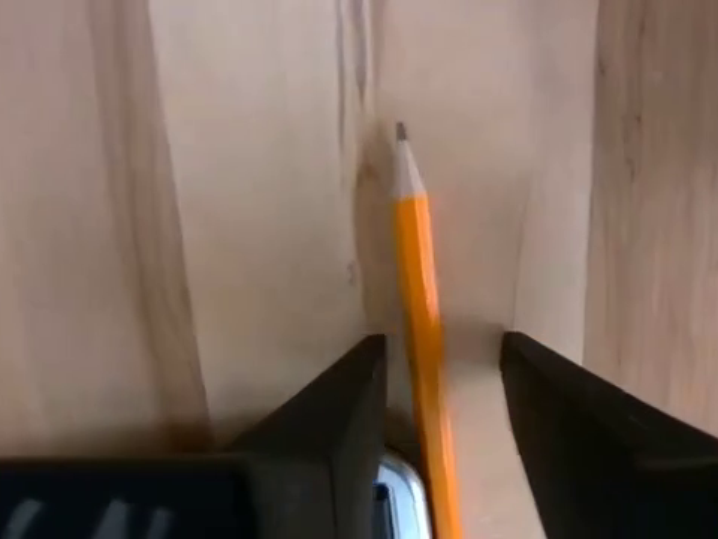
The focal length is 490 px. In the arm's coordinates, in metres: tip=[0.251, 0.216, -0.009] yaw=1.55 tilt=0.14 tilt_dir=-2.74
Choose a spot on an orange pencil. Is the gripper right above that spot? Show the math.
Orange pencil: pixel (415, 285)
Going straight down, the gripper lands at: (452, 352)
Offset right in the picture ≈ -0.008 m
Offset up in the picture ≈ 0.017 m
Picture right, in the arm's axes = (cos(yaw), sin(yaw)) = (cos(1.55), sin(1.55)) = (0.021, 1.000)
Picture up, in the arm's axes = (-sin(yaw), cos(yaw)) = (-1.000, 0.021)
Move = offset right * picture right + offset up * picture up = -0.008 * (0.021, 1.000) + 0.017 * (-1.000, 0.021) = (-0.017, -0.008) m
New position = tip + move = (0.251, 0.216) + (-0.017, -0.008) = (0.234, 0.208) m
Distance to move = sqrt((-0.017)^2 + (-0.008)^2) = 0.019 m
Lined up (within 0.02 m)? 0.019 < 0.02, so yes
